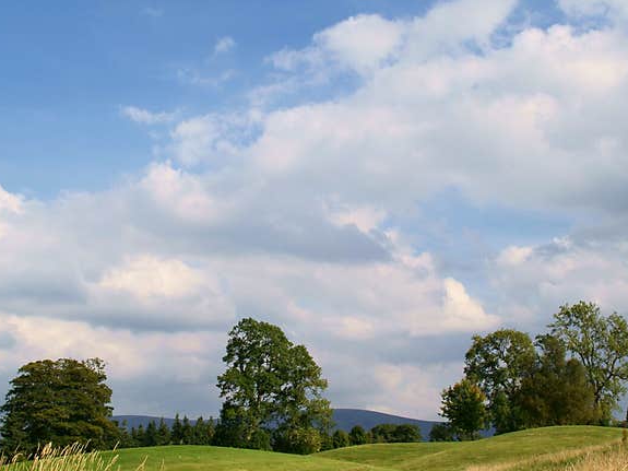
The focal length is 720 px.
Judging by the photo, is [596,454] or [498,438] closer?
[596,454]

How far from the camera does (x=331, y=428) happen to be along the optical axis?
52600 mm

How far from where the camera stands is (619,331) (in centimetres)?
6834

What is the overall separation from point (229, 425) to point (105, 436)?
11.8 metres

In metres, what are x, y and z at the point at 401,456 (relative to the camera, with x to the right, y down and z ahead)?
(5.20, 13.13, 42.02)

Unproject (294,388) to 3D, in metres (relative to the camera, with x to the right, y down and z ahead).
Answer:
(-1.41, 11.20, 52.13)

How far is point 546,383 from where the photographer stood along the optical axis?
206 feet

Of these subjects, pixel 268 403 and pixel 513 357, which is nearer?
pixel 268 403

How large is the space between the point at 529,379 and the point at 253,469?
4573 centimetres

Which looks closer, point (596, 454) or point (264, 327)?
point (596, 454)

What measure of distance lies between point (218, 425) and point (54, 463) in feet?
138

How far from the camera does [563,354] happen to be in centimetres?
6659

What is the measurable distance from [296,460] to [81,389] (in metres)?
32.9

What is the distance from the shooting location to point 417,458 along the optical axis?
37626mm

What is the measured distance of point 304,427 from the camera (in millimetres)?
51146

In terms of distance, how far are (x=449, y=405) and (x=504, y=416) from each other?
5.93 meters

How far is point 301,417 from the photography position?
51514 millimetres

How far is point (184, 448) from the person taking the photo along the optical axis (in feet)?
93.8

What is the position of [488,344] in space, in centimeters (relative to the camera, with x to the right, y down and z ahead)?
(1690, 1061, 6831)

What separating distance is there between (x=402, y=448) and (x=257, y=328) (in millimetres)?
13812

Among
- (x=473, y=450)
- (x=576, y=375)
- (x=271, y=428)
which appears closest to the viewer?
(x=473, y=450)

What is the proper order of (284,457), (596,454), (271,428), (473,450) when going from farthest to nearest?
(271,428), (473,450), (284,457), (596,454)

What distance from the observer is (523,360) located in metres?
66.4
